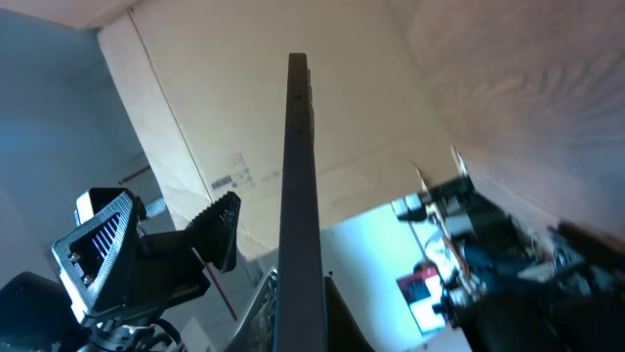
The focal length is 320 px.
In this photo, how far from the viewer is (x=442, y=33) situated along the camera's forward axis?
51.6cm

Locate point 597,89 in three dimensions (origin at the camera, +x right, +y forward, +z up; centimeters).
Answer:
(22.8, 24.9, 6.7)

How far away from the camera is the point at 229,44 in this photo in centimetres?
83.5

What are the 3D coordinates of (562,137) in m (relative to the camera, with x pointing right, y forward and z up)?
(0.262, 0.325, 0.038)

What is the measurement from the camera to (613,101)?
23.9cm

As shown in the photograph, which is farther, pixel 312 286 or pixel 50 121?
pixel 50 121

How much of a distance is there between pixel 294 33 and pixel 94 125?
2798 millimetres

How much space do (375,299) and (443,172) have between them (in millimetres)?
3278

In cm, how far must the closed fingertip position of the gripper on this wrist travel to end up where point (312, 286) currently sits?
3.4

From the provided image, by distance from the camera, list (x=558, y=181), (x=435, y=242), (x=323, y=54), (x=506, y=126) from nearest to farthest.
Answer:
(x=558, y=181) → (x=506, y=126) → (x=323, y=54) → (x=435, y=242)

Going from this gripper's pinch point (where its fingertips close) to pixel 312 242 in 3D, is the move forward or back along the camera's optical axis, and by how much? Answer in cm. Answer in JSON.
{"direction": "back", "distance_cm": 2.5}

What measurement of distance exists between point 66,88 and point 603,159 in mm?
3463

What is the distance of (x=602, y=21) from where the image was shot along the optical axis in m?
0.218

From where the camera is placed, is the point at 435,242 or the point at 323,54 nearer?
the point at 323,54

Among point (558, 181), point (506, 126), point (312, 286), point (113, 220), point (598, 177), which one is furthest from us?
point (506, 126)

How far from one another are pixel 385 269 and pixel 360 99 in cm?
320.5

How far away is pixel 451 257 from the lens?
328.1cm

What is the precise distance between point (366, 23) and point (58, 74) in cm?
300.5

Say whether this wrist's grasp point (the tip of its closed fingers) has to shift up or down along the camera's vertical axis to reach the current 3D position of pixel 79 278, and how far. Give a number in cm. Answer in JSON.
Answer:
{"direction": "down", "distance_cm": 3.5}

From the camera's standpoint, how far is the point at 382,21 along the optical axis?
0.782 meters

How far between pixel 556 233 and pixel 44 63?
3421mm

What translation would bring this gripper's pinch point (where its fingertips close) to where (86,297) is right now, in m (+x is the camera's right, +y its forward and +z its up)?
(-0.144, 0.108, -0.045)

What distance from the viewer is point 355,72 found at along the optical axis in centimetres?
81.0

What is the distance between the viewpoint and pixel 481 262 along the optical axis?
8.858ft

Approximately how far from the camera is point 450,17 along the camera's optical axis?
456mm

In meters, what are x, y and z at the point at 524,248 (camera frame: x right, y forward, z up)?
(1.844, 2.689, -0.639)
